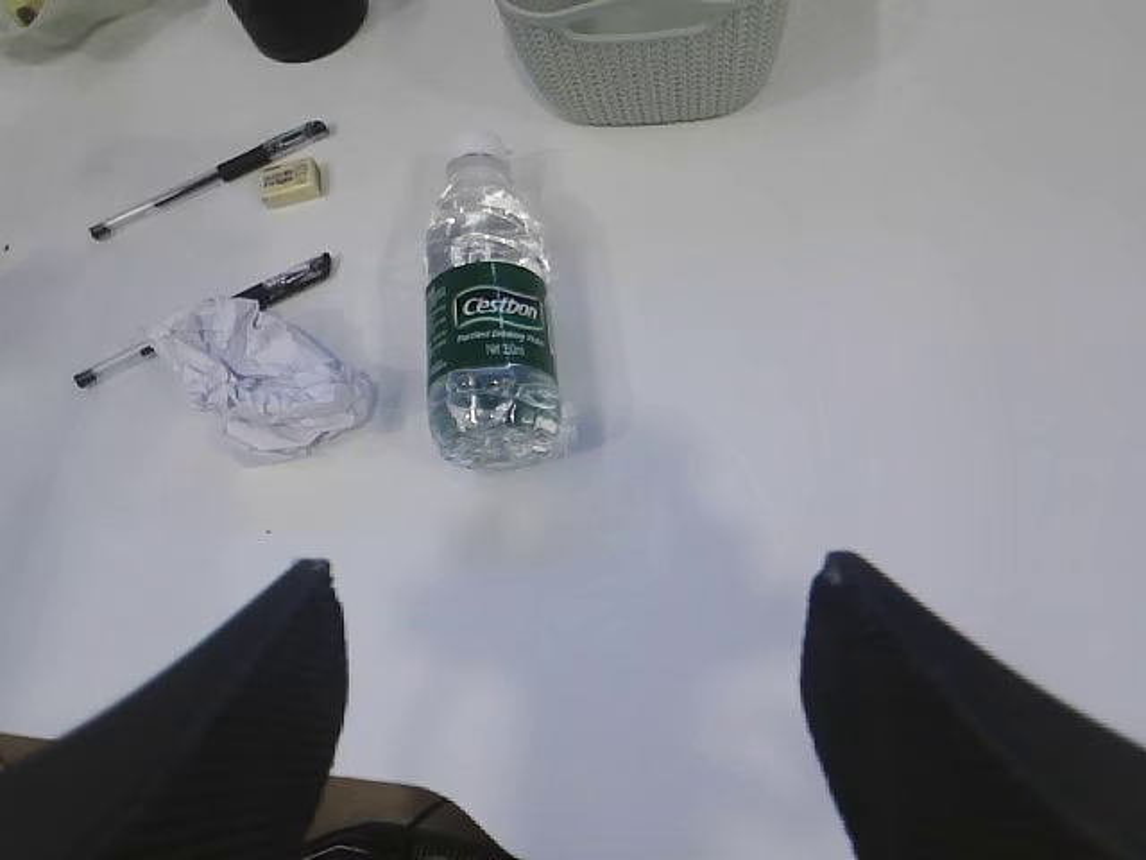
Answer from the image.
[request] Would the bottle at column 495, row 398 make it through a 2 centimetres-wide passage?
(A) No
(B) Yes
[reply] (A)
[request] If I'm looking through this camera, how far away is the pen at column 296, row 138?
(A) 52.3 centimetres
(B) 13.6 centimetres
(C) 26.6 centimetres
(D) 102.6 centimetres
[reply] (A)
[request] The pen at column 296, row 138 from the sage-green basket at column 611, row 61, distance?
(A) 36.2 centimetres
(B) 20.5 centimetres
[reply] (B)
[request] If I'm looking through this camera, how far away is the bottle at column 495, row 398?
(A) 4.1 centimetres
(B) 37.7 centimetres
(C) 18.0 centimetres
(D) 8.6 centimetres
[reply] (B)
